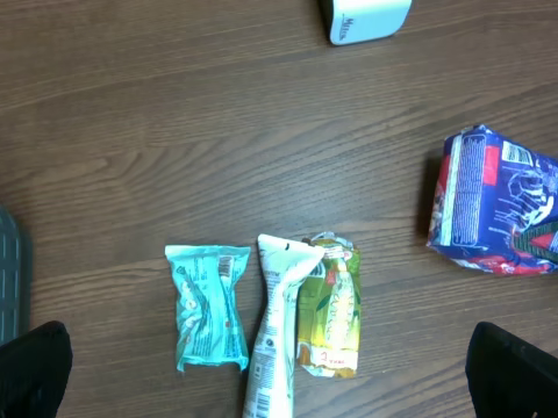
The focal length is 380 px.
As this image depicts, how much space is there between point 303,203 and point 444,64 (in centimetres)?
24.6

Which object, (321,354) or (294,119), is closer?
(321,354)

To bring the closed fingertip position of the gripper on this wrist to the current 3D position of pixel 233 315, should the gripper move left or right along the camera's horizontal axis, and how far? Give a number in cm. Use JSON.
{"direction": "left", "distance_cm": 4.0}

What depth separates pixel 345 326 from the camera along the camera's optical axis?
0.363m

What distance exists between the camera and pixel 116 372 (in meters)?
0.382

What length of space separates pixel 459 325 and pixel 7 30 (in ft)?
2.057

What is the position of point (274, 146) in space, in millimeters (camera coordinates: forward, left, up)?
(434, 5, 71)

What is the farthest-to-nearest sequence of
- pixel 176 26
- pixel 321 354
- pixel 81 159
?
pixel 176 26, pixel 81 159, pixel 321 354

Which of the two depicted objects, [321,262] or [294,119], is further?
[294,119]

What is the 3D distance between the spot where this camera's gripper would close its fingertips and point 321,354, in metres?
0.286

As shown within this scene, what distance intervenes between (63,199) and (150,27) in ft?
0.757

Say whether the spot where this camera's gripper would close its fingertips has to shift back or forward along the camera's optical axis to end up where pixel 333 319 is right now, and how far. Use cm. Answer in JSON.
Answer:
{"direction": "forward", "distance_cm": 26.8}

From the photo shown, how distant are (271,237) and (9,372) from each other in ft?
1.072

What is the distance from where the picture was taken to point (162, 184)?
0.419 m

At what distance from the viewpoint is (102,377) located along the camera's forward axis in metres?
0.380

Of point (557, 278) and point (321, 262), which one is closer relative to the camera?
point (321, 262)

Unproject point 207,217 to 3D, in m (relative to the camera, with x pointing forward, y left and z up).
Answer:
(0.416, 0.079, -0.010)

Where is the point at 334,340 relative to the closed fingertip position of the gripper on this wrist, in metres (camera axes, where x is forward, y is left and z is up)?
(0.266, -0.057, -0.091)

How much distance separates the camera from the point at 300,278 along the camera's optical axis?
356 mm

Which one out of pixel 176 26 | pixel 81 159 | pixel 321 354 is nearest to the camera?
pixel 321 354

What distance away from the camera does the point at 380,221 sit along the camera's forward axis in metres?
0.426

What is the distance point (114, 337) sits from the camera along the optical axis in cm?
38.8

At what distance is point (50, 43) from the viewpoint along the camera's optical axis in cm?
44.1

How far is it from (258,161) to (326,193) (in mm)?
84

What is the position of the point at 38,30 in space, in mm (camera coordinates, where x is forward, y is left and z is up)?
(443, 292, 217)

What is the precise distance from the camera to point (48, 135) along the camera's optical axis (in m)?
0.421

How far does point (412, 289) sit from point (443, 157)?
0.477 feet
